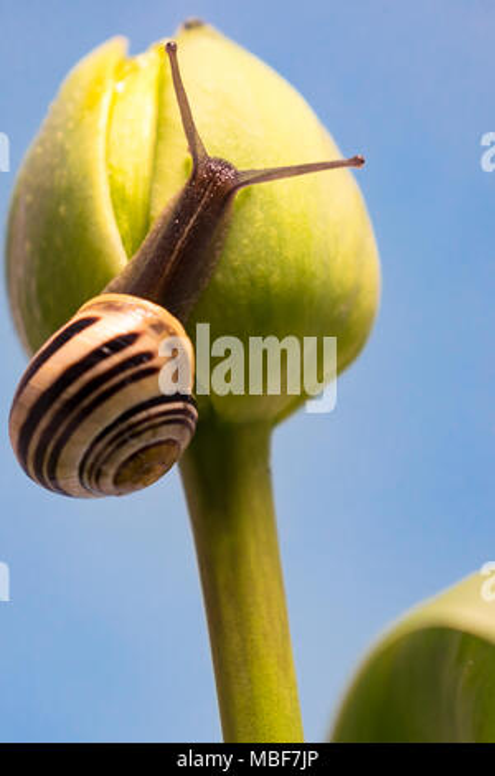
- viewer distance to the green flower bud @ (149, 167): 0.173 metres
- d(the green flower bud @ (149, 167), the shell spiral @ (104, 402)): 0.023 metres
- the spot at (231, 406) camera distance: 0.175 metres
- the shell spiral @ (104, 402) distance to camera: 0.168 metres
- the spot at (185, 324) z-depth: 0.171 metres
